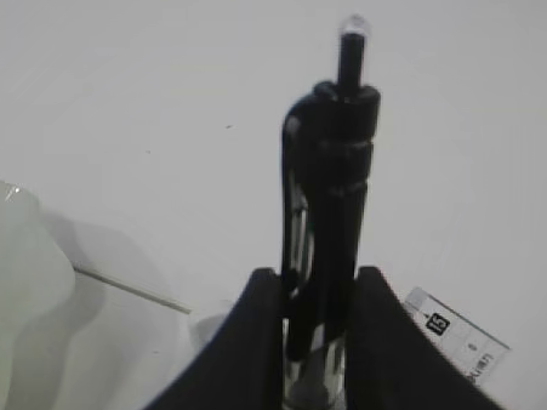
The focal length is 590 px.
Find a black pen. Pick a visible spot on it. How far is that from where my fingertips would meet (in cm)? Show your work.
Where the fingertips would meet: at (312, 284), depth: about 12.1 cm
Black pen: at (338, 159), depth: about 10.0 cm
Ahead = object depth - fingertip depth = 10.0 - 12.1 = -2.1 cm
Right of the fingertips: about 0.5 cm
Down from the fingertips: about -2.5 cm
Straight-line distance = sqrt(ahead^2 + right^2 + down^2) = sqrt((-2.1)^2 + 0.5^2 + (-2.5)^2) = 3.3 cm
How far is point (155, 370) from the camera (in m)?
0.297
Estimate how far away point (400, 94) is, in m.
0.520
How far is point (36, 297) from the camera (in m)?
0.282
